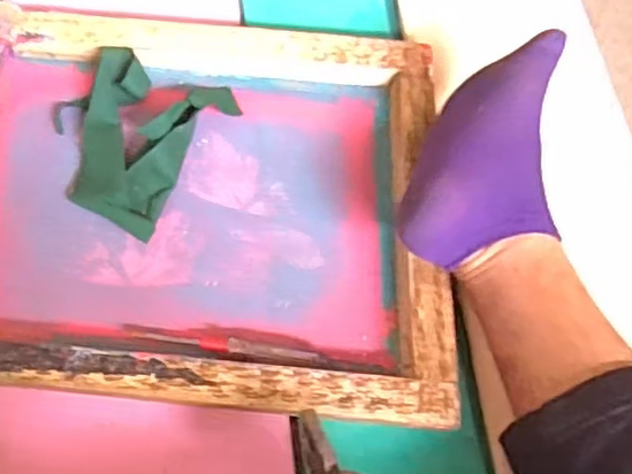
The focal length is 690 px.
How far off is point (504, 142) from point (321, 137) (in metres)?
0.164

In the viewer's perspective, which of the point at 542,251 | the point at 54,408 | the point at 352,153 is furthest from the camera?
the point at 352,153

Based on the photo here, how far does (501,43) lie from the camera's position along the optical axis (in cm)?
77.1

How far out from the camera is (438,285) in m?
0.647

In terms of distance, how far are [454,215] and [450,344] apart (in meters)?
0.109

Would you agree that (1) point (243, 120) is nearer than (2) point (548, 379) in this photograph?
No

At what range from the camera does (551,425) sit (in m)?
0.560

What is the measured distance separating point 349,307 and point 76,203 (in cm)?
27.0

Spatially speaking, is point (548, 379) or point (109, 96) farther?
point (109, 96)

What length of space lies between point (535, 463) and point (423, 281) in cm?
15.8

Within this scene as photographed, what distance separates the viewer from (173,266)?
630 millimetres

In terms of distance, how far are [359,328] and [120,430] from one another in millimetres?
230

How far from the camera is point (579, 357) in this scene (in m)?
0.562

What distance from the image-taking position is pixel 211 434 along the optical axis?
59.2 centimetres

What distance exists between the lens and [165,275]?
0.625 metres

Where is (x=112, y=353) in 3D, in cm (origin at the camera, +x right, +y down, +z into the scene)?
(-17.0, 9.9, 56.0)

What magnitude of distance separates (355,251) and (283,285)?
7.4 cm

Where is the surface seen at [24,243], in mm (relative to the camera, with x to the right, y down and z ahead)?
(-262, 8, 583)

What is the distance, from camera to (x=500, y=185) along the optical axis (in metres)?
0.610

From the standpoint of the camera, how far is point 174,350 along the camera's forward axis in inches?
23.15

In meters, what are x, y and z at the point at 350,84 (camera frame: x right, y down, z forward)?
(0.031, -0.155, 0.718)

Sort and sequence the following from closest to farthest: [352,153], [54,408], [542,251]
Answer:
[54,408] < [542,251] < [352,153]
